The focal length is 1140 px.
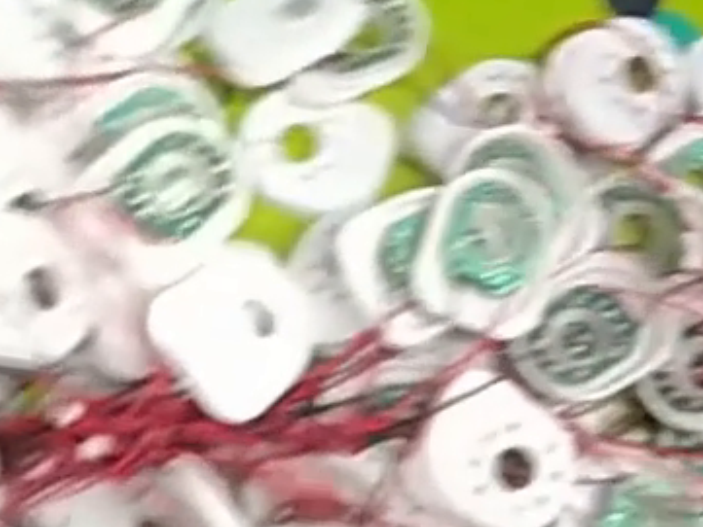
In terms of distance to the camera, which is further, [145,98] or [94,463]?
[145,98]

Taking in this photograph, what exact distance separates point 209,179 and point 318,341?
68mm

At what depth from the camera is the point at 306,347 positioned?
398 mm

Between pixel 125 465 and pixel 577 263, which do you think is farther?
pixel 577 263

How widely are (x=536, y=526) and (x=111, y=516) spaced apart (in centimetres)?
14.7

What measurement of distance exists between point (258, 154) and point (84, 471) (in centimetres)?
13.2

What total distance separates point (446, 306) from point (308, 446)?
0.066 m

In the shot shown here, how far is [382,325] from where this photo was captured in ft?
1.285

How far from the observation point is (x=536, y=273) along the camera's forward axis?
40.4cm

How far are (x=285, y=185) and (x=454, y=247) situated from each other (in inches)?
2.89

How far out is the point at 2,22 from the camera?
415mm

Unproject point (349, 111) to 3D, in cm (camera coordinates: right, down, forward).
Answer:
(0.0, -5.8, 43.9)

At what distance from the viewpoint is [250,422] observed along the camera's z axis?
377mm

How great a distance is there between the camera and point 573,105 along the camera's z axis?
433 mm

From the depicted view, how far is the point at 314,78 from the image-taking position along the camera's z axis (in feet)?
1.434

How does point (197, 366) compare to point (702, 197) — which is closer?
point (197, 366)

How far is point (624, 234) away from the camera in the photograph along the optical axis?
44.3cm

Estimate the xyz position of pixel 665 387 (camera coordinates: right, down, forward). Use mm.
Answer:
(115, 46, 408)

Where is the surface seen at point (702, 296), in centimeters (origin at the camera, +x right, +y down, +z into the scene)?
(13.0, 1.2, 41.1)

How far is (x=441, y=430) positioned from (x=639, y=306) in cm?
9.1

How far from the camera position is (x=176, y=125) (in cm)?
41.1
